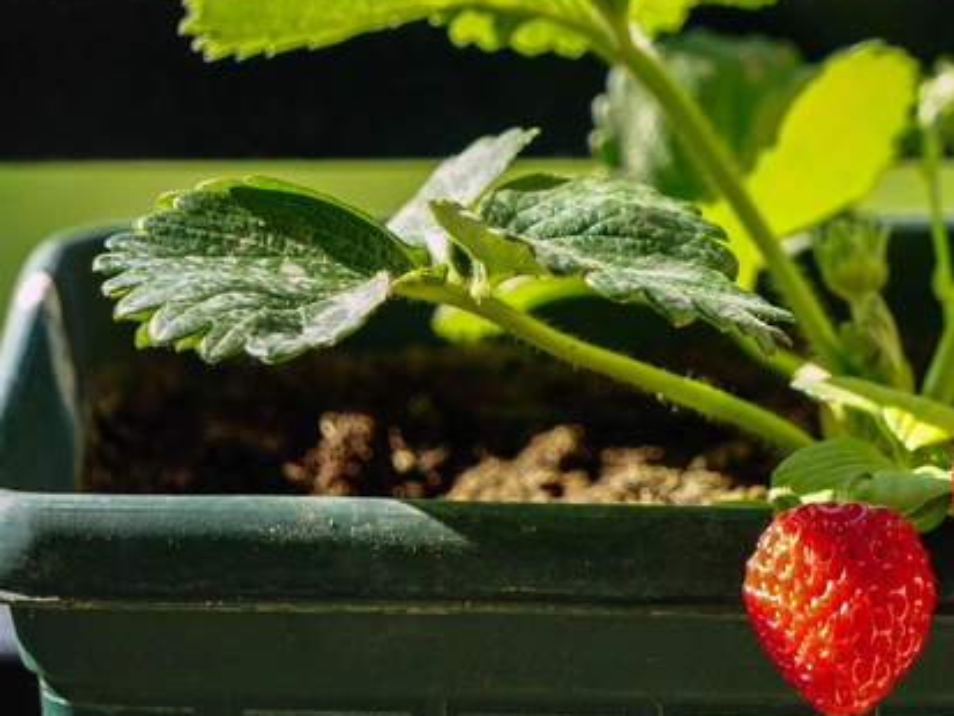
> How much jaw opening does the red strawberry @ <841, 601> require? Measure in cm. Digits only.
2.8
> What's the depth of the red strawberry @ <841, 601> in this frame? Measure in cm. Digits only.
47.8
